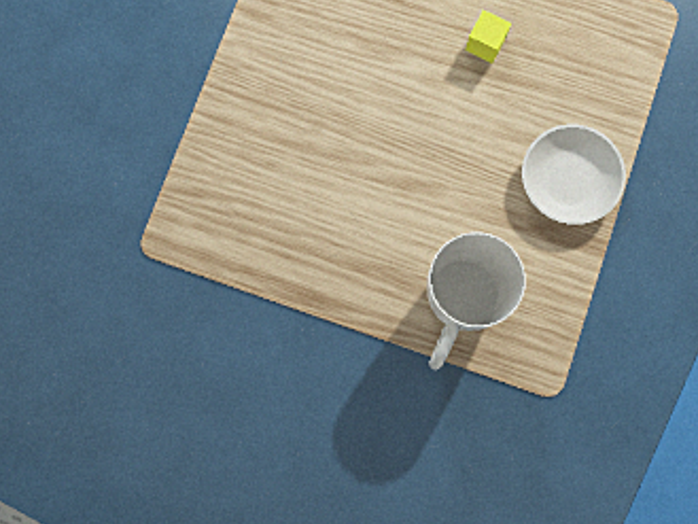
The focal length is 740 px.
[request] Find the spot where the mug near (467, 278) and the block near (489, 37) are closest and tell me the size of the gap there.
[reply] 206 mm
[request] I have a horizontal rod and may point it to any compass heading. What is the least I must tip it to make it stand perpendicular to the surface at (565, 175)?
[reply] 90 degrees
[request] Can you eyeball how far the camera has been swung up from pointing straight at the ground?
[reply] 10 degrees
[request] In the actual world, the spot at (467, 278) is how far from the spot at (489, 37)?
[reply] 242 mm
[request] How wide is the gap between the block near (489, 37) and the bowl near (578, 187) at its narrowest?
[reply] 93 mm
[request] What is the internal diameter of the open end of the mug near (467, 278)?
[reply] 78 mm
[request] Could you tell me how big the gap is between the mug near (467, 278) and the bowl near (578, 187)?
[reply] 72 mm
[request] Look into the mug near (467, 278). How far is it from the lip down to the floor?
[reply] 99 mm
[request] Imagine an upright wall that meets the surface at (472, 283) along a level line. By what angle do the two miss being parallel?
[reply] 90 degrees
